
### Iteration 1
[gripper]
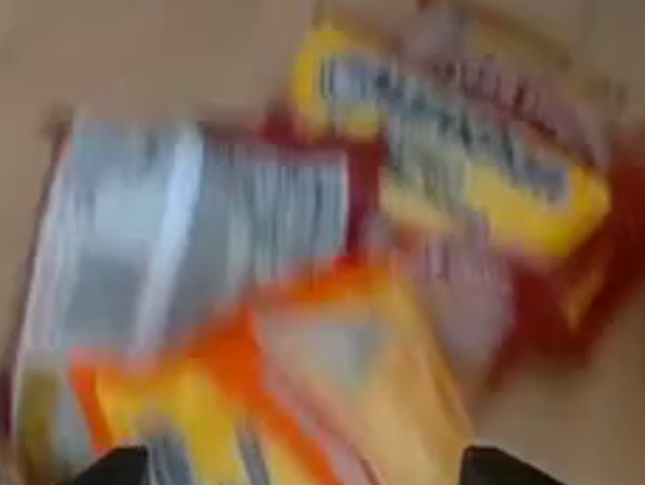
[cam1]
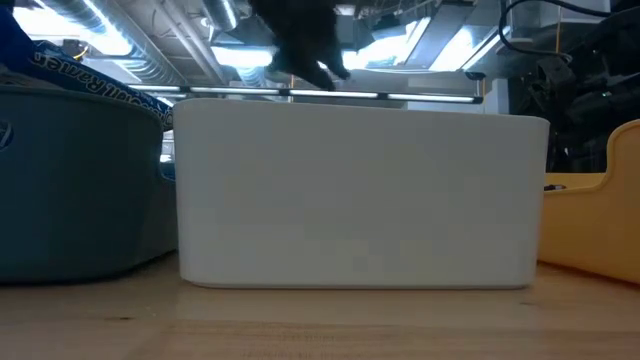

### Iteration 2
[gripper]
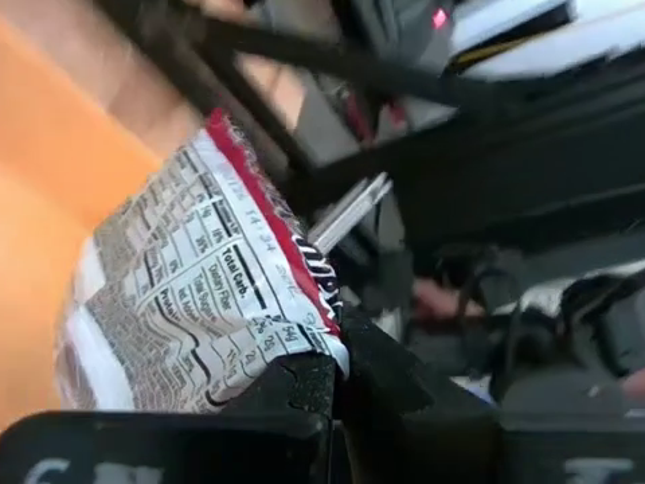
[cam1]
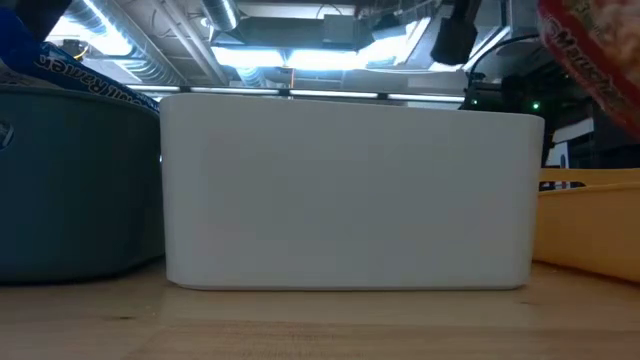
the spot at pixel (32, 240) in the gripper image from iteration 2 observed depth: 22.8 centimeters
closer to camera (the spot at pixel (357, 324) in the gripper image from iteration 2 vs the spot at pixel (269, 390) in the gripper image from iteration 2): the spot at pixel (269, 390) in the gripper image from iteration 2
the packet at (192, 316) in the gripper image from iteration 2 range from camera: 9.4 centimeters
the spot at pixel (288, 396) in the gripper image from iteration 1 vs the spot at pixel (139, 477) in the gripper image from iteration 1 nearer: the spot at pixel (139, 477) in the gripper image from iteration 1
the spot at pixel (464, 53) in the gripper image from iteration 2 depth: 267.6 centimeters
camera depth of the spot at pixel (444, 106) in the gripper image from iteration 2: 34.4 centimeters
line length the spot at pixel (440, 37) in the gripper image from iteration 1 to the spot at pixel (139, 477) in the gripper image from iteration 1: 34.2 centimeters
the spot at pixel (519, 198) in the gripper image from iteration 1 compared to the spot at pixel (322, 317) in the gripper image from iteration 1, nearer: the spot at pixel (322, 317) in the gripper image from iteration 1
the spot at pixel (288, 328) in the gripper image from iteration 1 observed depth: 29.0 centimeters
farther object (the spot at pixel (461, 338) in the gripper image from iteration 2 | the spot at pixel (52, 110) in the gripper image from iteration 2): the spot at pixel (461, 338) in the gripper image from iteration 2
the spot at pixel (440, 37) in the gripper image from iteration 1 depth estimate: 40.9 centimeters
